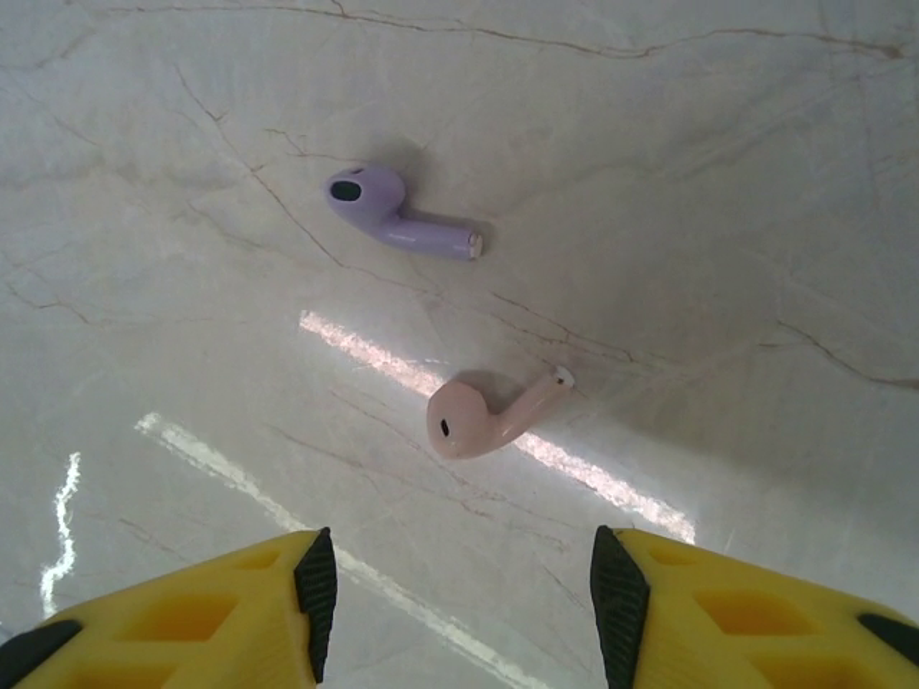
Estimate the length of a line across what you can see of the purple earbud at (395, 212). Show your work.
Real size: about 2.9 cm
Edges: (337, 173), (465, 259)
Size in pixels = sqrt((465 - 337)^2 + (259 - 173)^2) = 154 px
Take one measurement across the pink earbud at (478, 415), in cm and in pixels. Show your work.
Real size: about 2.6 cm
Edges: (427, 421), (547, 409)
Size in pixels = sqrt((547 - 427)^2 + (421 - 409)^2) = 121 px
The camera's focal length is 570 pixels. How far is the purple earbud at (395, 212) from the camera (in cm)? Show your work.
Depth = focal length * real size / size in pixels = 570 * 2.9 / 154 = 10.7 cm
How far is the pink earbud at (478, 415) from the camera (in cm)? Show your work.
Depth = focal length * real size / size in pixels = 570 * 2.6 / 121 = 12.2 cm
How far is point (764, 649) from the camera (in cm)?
5.6
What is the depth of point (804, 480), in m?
0.11
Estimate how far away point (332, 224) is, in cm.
12.6
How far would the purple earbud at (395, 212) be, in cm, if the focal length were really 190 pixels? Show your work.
Depth = focal length * real size / size in pixels = 190 * 2.9 / 154 = 3.6 cm
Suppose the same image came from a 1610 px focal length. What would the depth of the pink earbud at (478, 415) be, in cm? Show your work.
Depth = focal length * real size / size in pixels = 1610 * 2.6 / 121 = 34.6 cm
